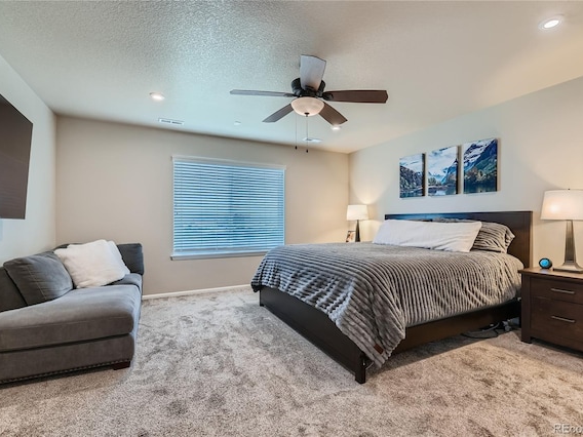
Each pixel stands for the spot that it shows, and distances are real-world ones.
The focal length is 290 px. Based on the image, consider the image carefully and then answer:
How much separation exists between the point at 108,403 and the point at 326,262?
1783mm

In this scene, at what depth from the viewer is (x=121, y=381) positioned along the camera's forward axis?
1999 mm

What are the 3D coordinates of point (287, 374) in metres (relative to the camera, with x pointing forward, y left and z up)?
(2.07, 0.03, -1.13)

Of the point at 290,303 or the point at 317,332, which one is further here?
the point at 290,303

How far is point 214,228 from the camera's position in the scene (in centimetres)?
459

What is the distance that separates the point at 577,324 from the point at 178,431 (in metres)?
3.00

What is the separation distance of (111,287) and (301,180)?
346cm

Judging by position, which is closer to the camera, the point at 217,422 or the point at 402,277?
the point at 217,422

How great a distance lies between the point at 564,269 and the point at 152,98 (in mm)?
4388

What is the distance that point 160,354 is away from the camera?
2396 millimetres

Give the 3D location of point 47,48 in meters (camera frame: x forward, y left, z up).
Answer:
(2.23, 1.89, 1.32)

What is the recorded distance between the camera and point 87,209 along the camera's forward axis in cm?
379

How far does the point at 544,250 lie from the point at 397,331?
2244 millimetres

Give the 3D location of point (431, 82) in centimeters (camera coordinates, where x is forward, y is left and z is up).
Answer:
(279, -136, 132)

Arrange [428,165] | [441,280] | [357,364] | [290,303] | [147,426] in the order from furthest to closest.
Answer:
[428,165], [290,303], [441,280], [357,364], [147,426]

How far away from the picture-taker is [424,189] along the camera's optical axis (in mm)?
4246

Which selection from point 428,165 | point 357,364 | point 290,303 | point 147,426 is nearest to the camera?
point 147,426

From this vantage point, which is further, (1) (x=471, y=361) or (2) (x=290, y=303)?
(2) (x=290, y=303)

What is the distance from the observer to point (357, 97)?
7.77ft

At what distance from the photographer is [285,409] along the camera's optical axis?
1.70 meters

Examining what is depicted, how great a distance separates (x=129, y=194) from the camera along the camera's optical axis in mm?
4016

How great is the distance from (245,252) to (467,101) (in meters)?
3.68

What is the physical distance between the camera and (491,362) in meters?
2.25
